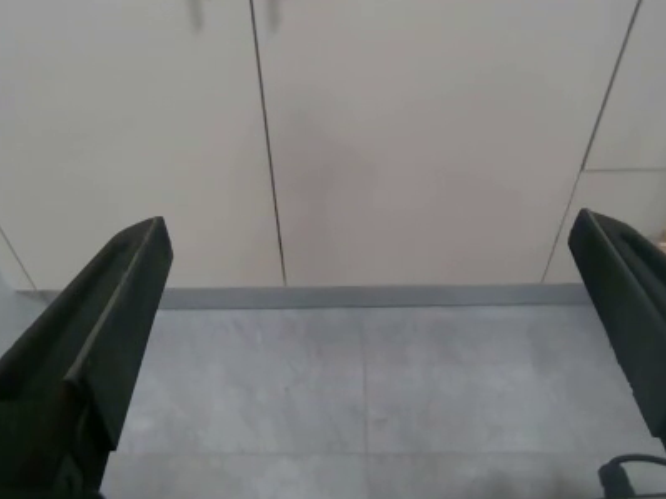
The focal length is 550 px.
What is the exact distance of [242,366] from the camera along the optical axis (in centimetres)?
92.1

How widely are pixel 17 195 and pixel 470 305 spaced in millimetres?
762

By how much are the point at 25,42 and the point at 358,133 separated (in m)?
0.397

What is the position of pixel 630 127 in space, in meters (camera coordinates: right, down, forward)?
(0.383, -0.157, 0.692)

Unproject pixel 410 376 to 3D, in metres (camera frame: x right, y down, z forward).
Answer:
(0.129, 0.211, 0.896)

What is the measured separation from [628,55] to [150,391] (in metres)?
0.832

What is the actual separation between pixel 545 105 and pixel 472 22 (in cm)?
15.0

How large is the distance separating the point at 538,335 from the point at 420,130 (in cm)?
47.2

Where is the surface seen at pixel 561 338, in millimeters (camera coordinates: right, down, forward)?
(402, 156, 942)

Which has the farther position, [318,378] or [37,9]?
[318,378]

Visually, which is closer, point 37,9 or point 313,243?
point 37,9

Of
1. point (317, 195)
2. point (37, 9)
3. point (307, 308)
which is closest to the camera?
point (37, 9)

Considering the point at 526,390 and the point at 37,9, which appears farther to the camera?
the point at 526,390

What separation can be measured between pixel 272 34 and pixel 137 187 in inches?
11.46

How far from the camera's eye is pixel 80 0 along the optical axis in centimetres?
57.4

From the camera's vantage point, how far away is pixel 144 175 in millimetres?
732

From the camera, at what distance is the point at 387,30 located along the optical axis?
1.969 feet

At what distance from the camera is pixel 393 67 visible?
0.631 meters

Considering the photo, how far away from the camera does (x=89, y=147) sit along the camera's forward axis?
699 mm

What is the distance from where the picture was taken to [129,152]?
0.706 metres

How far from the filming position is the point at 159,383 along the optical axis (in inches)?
35.39

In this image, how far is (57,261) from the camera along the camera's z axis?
842mm

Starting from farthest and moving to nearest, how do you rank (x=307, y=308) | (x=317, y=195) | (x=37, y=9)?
(x=307, y=308)
(x=317, y=195)
(x=37, y=9)
